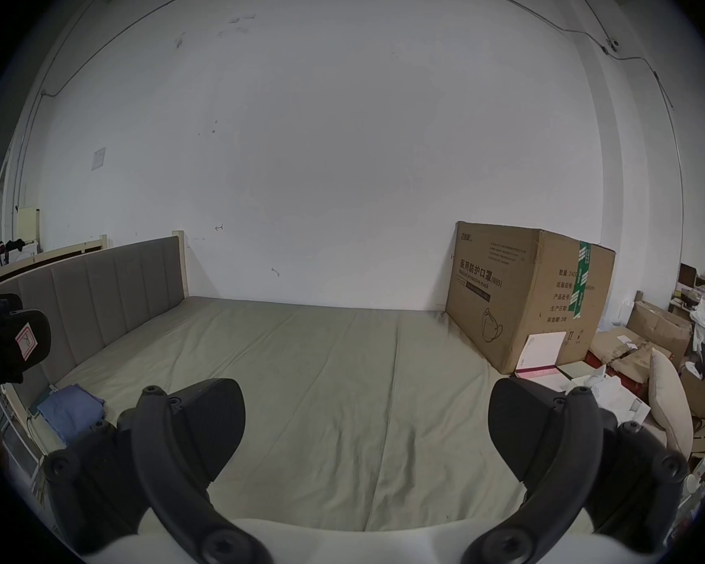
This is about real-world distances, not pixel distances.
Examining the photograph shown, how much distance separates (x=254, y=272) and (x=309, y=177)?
0.560 m

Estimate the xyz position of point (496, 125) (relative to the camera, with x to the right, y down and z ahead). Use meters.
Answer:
(0.794, -0.869, 0.920)

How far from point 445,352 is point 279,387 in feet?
1.903

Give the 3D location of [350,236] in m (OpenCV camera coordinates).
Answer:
(-0.010, -0.219, 1.109)

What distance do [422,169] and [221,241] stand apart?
1.105m

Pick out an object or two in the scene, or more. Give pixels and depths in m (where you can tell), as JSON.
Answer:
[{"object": "olive bed sheet", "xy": [333, 364], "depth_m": 0.699}, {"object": "pillow", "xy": [668, 398]}, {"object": "blue garment", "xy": [72, 413]}]

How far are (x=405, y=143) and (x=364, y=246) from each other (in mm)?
559

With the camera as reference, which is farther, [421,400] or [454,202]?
[454,202]

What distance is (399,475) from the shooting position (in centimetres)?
33.5

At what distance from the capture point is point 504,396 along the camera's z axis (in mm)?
74

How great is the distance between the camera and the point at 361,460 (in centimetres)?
37.3

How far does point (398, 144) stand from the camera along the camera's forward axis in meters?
0.983

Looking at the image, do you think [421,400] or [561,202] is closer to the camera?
[421,400]

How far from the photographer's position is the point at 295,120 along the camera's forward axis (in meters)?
0.947

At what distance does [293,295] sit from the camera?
46.47 inches

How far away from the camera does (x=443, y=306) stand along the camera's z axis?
1206 mm

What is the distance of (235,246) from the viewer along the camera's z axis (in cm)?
111.1
